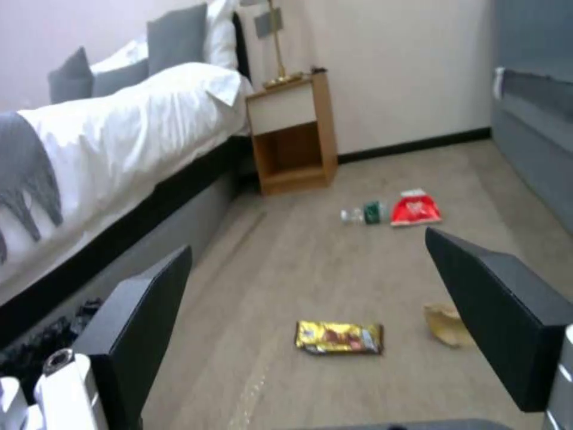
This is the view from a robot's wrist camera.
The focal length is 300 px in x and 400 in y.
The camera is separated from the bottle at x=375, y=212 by 109.3 centimeters.
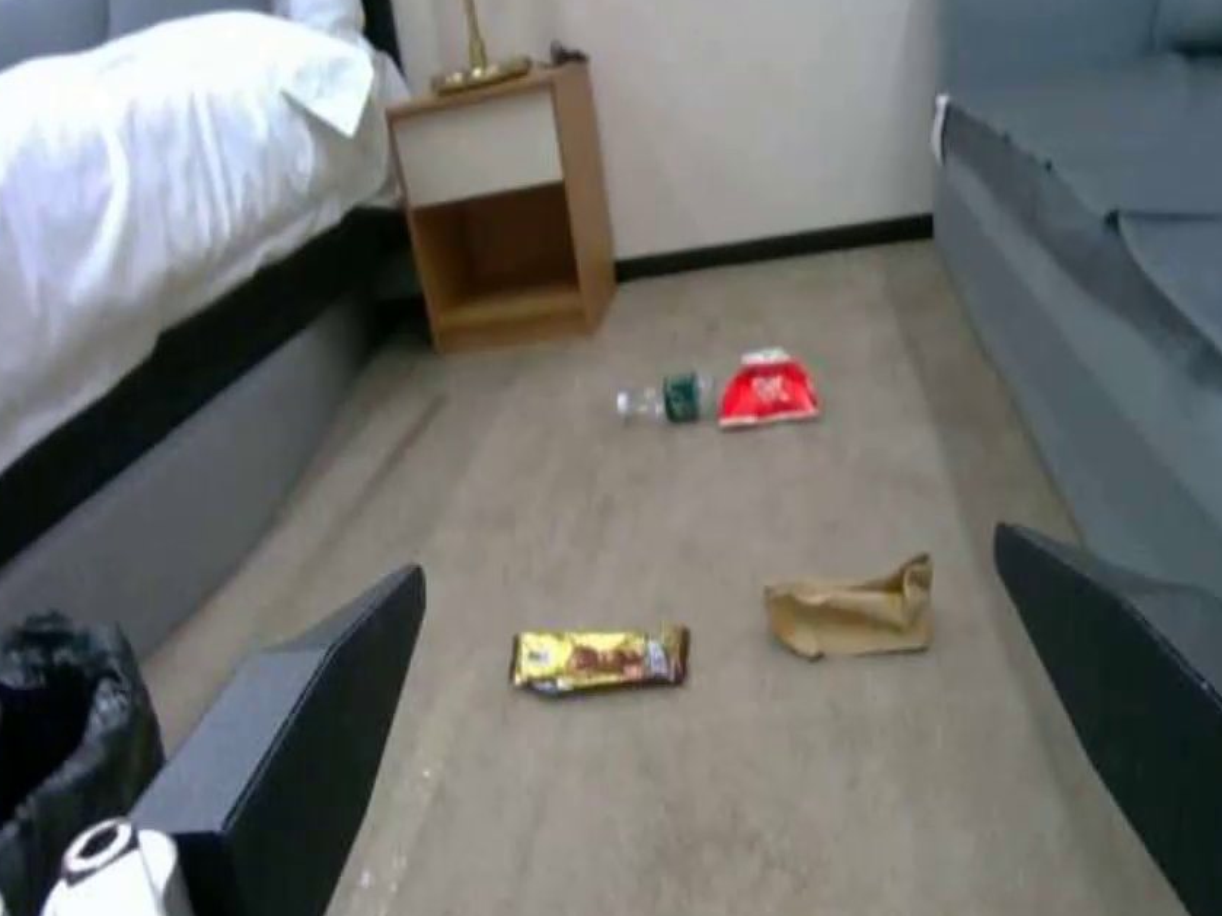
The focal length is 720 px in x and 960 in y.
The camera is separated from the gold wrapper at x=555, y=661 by 82.5 centimeters.
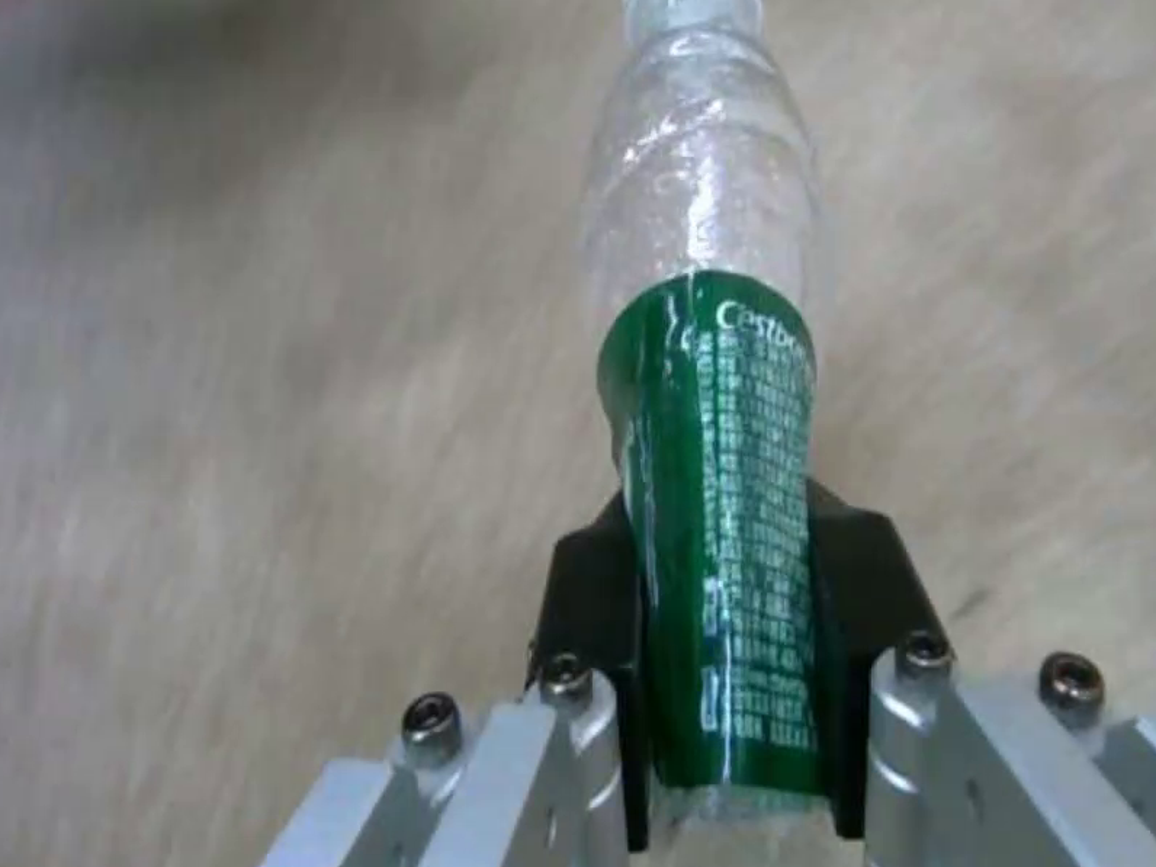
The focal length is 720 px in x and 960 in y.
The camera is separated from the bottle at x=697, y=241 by 12.1 centimeters.
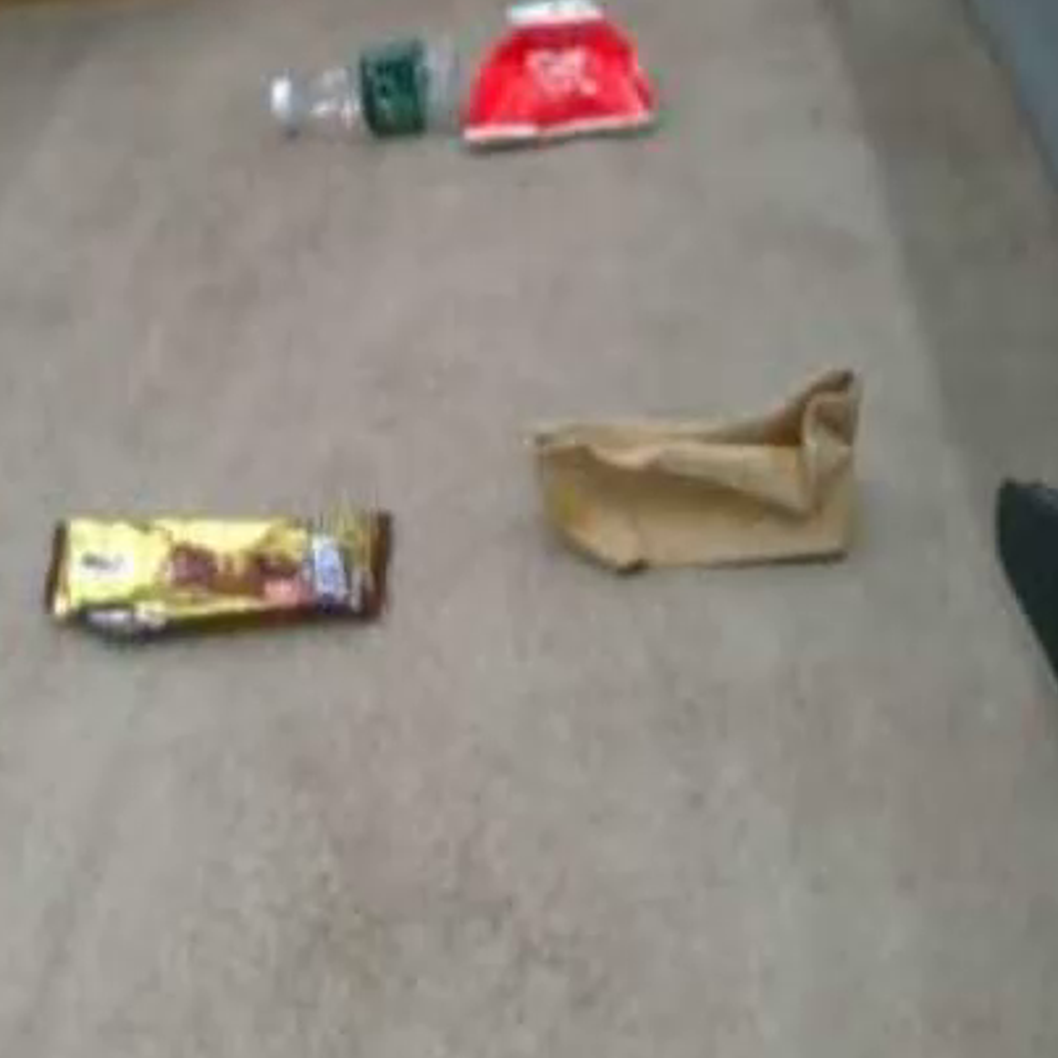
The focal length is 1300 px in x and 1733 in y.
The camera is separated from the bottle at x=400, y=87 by 117.2 centimeters.
